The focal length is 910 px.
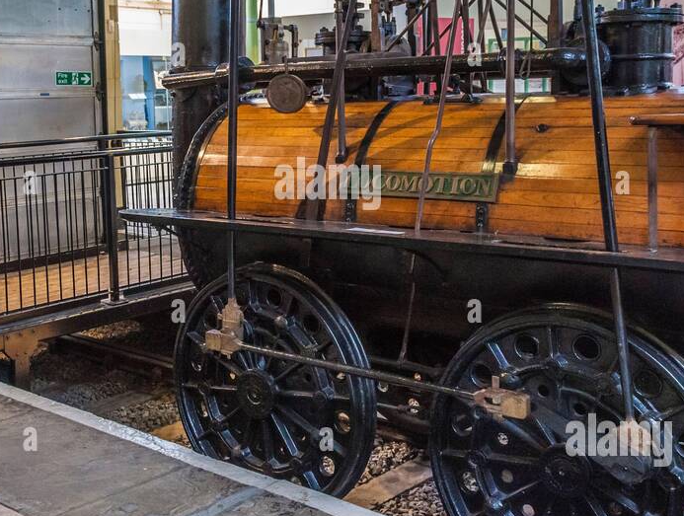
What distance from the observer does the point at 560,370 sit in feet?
11.0

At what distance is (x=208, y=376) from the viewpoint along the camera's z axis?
455 cm

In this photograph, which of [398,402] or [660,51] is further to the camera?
[398,402]

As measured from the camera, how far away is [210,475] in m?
3.71

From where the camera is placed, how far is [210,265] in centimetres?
480

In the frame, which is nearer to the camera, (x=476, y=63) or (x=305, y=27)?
(x=476, y=63)

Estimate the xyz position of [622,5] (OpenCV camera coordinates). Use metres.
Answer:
(1.25, -1.13, 4.04)

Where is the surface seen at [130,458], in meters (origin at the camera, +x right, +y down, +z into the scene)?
(-0.90, 0.85, 3.90)

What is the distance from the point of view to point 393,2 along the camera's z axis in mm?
5021

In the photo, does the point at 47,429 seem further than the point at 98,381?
No

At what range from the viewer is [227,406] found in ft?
14.8

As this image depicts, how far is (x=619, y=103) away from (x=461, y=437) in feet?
4.84

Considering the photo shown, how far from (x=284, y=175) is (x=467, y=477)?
1596 mm

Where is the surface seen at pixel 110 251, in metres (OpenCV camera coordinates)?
(-1.79, -0.05, 7.00)

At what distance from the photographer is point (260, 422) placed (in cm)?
430

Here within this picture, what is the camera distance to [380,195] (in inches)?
155

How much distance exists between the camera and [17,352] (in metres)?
6.51

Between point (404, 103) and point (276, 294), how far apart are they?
42.9 inches

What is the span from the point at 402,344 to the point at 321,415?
50cm

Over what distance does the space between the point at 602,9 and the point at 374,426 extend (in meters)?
2.29

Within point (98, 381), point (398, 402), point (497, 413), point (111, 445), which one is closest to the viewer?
point (497, 413)

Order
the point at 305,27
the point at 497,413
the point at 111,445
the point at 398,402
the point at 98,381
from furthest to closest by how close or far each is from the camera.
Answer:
1. the point at 305,27
2. the point at 98,381
3. the point at 398,402
4. the point at 111,445
5. the point at 497,413

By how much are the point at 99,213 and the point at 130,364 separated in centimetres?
340
